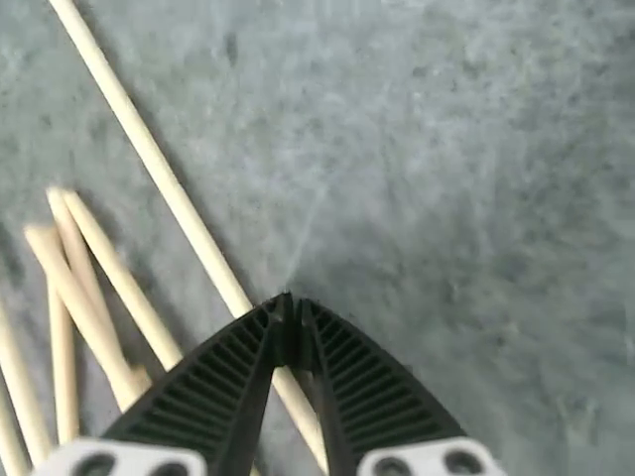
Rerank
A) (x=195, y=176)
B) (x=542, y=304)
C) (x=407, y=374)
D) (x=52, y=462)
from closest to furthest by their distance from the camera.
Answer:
(x=52, y=462)
(x=407, y=374)
(x=542, y=304)
(x=195, y=176)

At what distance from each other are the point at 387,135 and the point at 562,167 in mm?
46

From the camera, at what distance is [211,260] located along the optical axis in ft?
0.453

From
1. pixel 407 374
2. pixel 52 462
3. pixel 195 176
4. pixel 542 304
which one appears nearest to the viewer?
pixel 52 462

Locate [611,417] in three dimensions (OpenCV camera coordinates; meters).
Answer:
(0.072, 0.046, 0.113)

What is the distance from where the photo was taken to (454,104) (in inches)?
4.85

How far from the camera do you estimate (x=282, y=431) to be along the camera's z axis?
138mm

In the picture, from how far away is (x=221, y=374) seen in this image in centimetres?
9.6

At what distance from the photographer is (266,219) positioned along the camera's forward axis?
137 millimetres

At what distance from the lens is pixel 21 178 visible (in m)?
0.164

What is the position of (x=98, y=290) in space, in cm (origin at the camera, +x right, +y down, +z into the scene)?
(-7.8, 1.8, 15.3)

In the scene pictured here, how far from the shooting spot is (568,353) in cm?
11.6

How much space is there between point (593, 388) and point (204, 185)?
12.3 cm

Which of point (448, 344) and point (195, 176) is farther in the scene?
point (195, 176)

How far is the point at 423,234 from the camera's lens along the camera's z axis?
0.124m

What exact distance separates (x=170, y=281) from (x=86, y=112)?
6.7 centimetres

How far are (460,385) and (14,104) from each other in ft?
0.597

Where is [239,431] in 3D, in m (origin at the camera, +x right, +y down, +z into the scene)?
(-0.017, 0.037, 0.086)

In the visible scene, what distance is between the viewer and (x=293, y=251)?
0.134 m

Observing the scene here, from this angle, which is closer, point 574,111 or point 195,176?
point 574,111

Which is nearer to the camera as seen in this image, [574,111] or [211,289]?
[574,111]

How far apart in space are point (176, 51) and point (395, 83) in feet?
0.239

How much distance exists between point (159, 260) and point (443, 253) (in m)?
0.093
